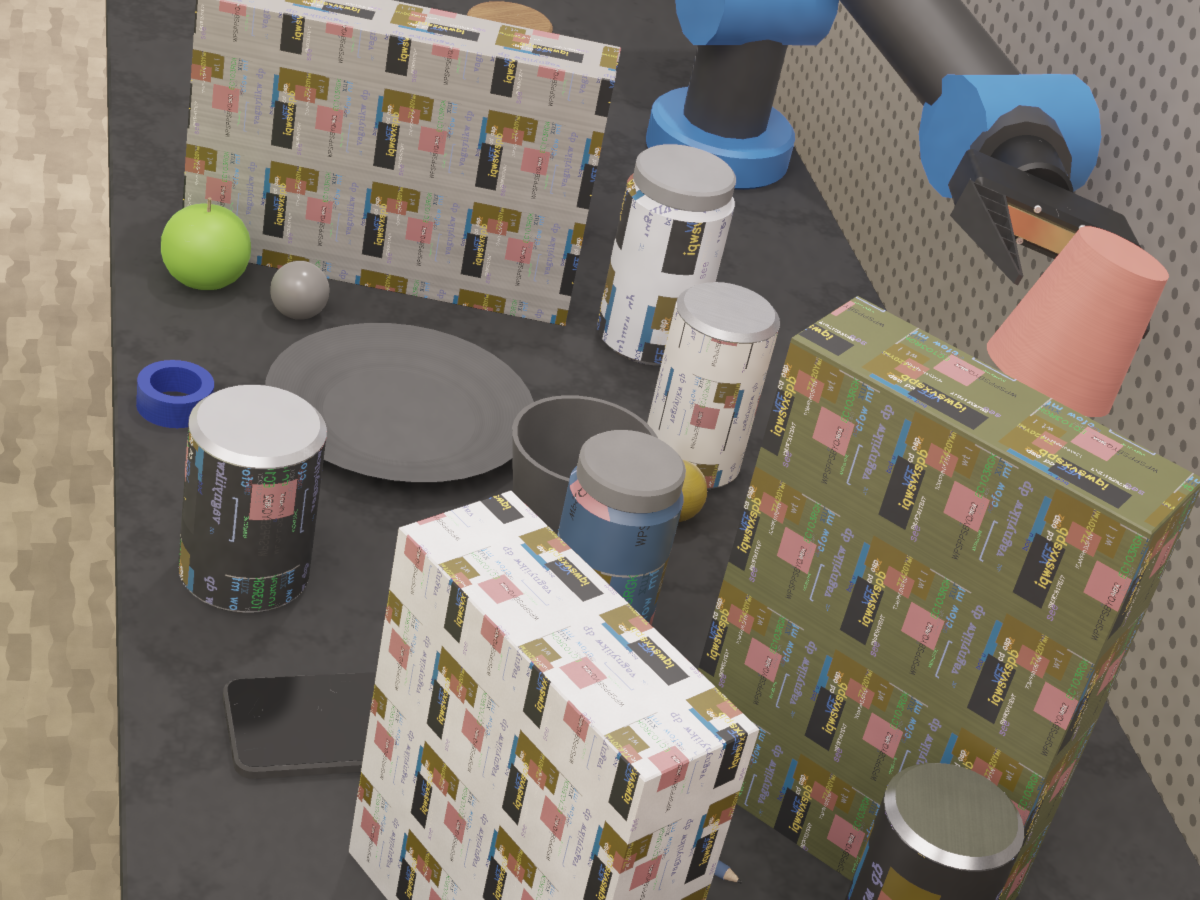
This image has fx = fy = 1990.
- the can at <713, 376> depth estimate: 4 feet
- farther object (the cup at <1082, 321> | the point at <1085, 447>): the cup at <1082, 321>
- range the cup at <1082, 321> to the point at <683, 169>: 1 foot
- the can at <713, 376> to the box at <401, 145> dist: 1 foot
